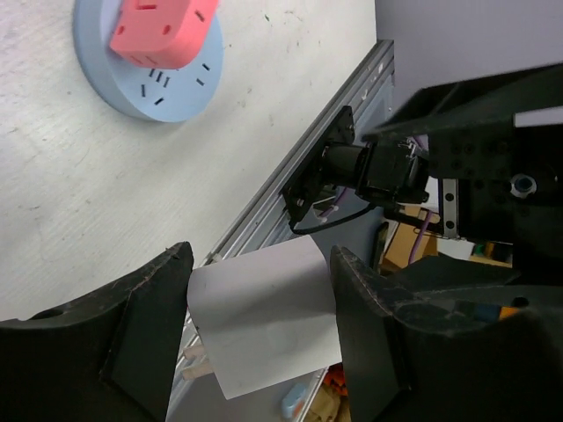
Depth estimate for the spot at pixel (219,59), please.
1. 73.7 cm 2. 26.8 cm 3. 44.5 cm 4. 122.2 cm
2.
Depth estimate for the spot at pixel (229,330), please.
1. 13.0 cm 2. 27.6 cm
1.
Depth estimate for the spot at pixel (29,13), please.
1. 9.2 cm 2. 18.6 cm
2.
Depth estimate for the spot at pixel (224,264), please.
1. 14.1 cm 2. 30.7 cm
1.
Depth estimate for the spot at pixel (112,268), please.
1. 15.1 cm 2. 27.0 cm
2.
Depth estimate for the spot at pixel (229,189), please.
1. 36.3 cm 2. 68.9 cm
1.
